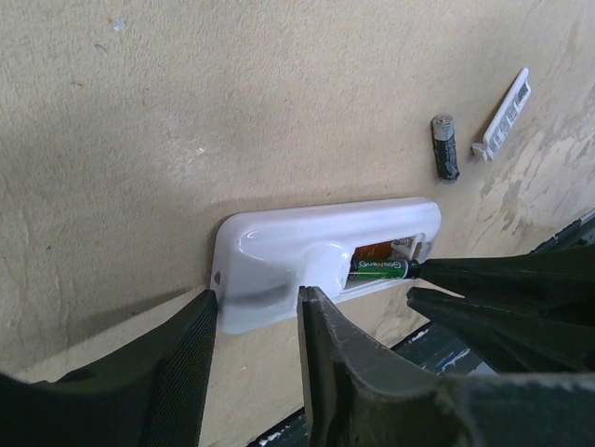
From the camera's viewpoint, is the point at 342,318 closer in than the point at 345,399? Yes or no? no
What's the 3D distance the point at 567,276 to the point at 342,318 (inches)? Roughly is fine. around 4 inches
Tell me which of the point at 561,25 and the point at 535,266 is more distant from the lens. the point at 561,25
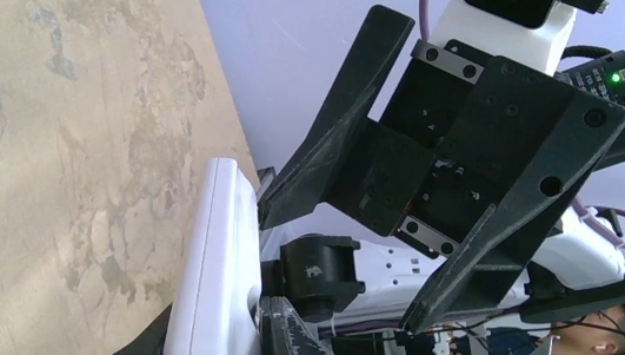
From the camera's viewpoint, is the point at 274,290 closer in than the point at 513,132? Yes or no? no
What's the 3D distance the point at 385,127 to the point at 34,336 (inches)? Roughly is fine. around 10 inches
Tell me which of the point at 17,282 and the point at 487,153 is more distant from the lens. the point at 17,282
